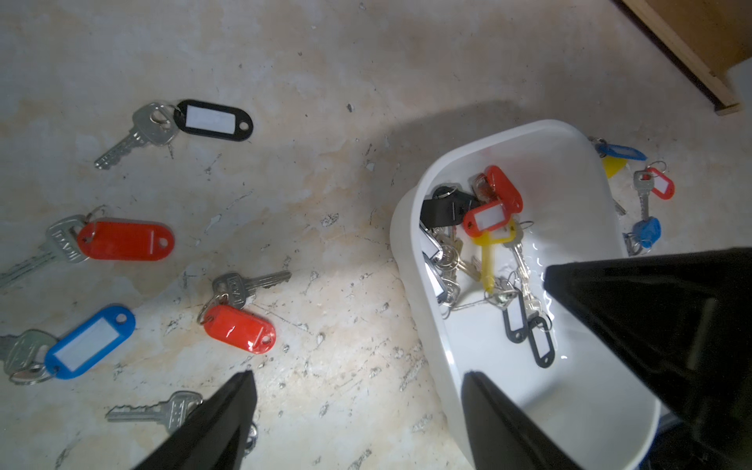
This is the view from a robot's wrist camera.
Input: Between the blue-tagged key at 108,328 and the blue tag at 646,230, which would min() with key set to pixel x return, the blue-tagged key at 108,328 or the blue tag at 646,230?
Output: the blue-tagged key
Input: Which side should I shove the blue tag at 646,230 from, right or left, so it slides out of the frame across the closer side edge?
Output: left
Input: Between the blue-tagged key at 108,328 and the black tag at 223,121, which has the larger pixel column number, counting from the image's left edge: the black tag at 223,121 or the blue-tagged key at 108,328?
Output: the black tag
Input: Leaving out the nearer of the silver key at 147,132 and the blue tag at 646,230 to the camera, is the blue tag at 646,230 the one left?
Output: yes
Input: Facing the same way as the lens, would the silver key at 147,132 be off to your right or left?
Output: left
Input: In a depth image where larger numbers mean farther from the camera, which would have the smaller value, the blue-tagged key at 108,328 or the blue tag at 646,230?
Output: the blue-tagged key
